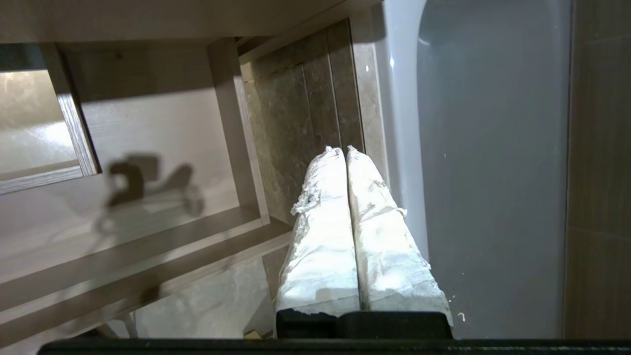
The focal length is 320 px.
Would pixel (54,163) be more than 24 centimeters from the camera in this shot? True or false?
True.
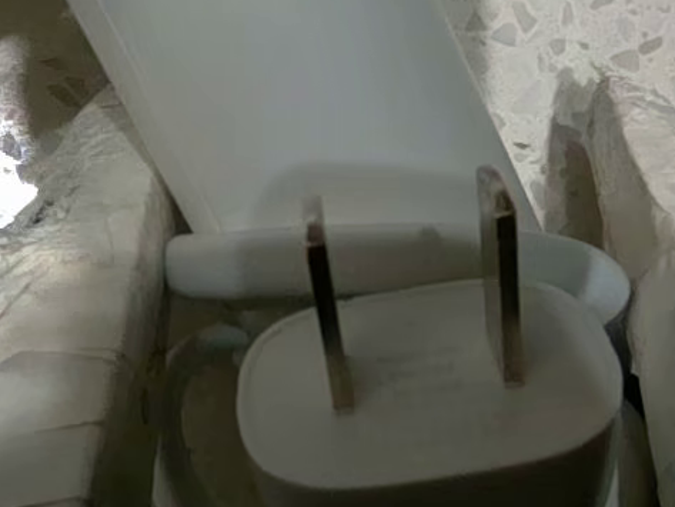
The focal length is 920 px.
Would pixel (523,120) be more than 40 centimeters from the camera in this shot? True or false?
False.
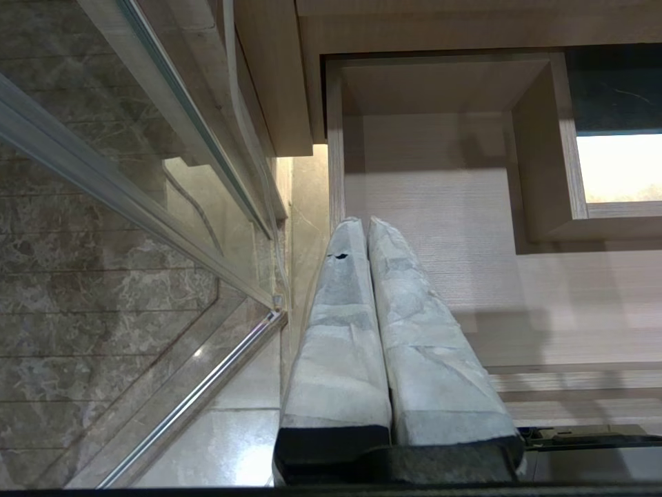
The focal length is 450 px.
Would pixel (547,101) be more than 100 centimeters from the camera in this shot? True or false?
False.
